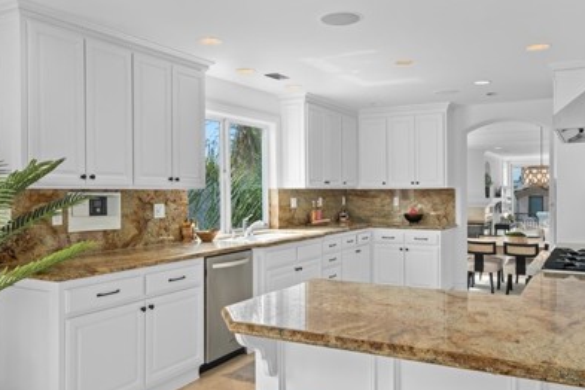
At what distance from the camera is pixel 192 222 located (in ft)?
14.8

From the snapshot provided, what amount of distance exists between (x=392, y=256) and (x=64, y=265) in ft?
13.4

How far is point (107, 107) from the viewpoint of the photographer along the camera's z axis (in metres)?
3.39

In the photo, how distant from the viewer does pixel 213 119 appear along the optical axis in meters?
4.98

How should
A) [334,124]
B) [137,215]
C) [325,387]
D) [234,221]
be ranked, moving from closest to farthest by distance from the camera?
1. [325,387]
2. [137,215]
3. [234,221]
4. [334,124]

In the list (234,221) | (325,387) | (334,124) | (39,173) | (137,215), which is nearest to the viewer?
(325,387)

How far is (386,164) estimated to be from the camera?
6.56m

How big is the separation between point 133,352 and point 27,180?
122 centimetres

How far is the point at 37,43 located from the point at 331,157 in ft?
12.2

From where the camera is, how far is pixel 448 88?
5280 mm

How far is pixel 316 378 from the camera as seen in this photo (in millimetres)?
1970

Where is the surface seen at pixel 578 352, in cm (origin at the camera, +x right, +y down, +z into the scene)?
(78, 43, 138)

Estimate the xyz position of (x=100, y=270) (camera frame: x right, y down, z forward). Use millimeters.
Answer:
(-1073, 421, 2894)

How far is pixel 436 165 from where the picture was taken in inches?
245

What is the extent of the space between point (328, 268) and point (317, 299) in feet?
10.9

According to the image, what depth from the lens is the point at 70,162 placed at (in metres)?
3.15

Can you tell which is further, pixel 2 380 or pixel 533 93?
pixel 533 93

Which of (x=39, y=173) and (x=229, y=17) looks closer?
(x=39, y=173)

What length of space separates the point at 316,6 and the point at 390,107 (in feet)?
12.2

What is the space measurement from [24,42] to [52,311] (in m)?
1.51

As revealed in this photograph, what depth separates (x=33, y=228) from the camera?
10.6ft

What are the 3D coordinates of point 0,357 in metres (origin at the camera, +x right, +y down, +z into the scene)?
(-1.67, 0.93, 2.97)

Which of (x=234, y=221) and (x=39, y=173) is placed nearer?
(x=39, y=173)
